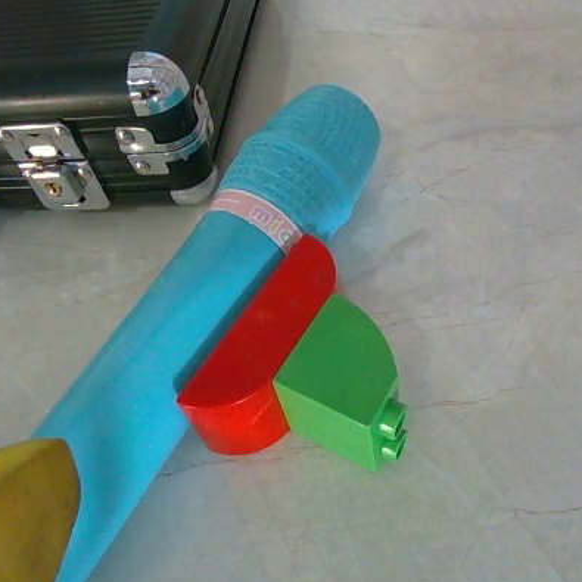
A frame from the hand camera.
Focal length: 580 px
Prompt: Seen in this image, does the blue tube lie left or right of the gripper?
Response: left

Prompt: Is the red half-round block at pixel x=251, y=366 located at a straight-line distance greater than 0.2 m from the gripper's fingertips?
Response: no

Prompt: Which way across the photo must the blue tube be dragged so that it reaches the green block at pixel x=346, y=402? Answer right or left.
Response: right

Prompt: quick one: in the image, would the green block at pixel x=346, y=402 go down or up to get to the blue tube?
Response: up

